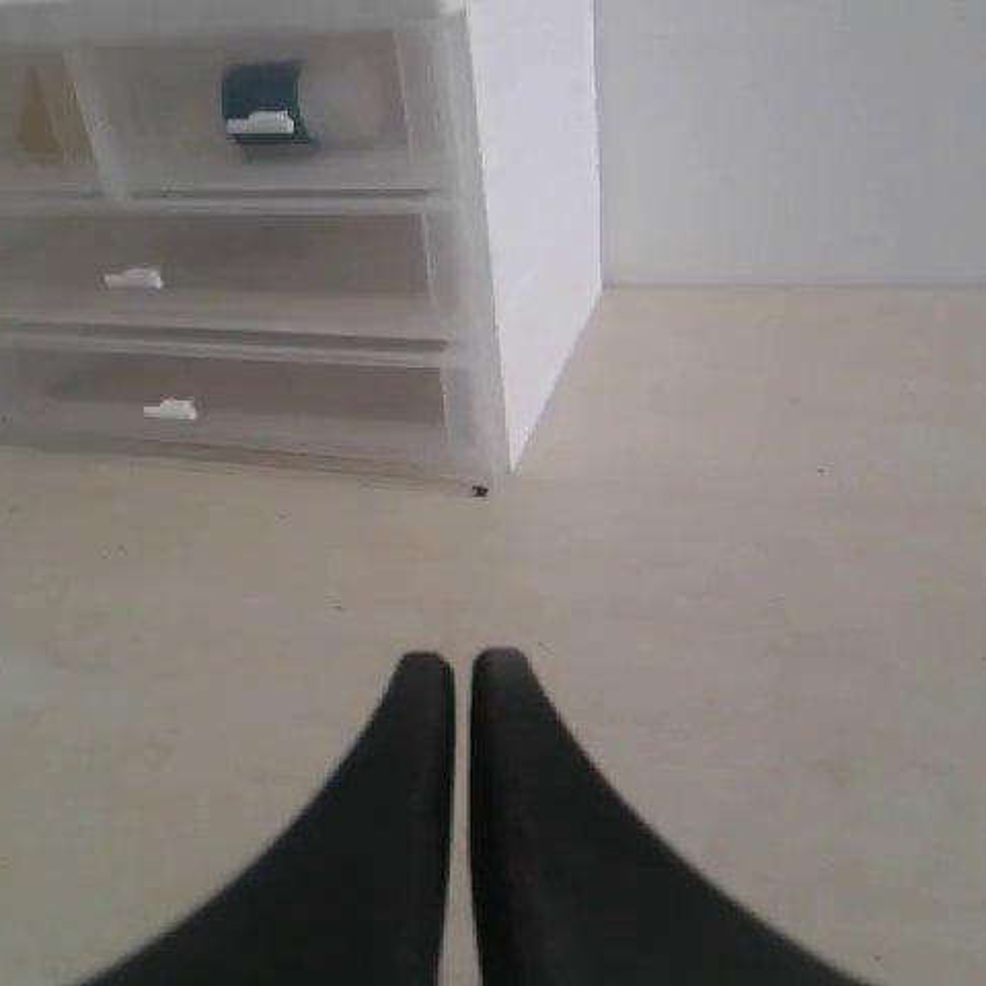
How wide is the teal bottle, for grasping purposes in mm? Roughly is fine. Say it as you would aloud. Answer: Thirty-six millimetres.
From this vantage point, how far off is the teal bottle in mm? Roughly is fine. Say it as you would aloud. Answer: Four hundred forty-six millimetres.
